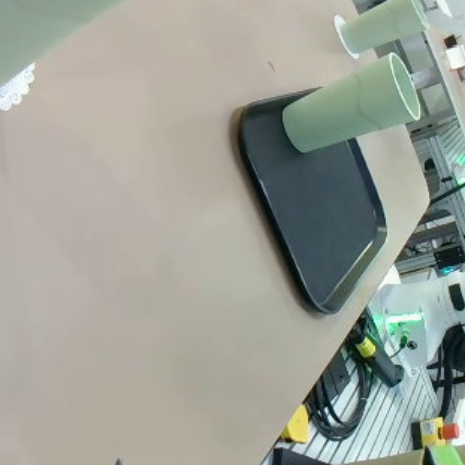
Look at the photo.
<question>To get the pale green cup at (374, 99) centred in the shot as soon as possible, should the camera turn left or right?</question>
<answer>right</answer>
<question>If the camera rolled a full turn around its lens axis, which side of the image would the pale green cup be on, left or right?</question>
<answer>right</answer>
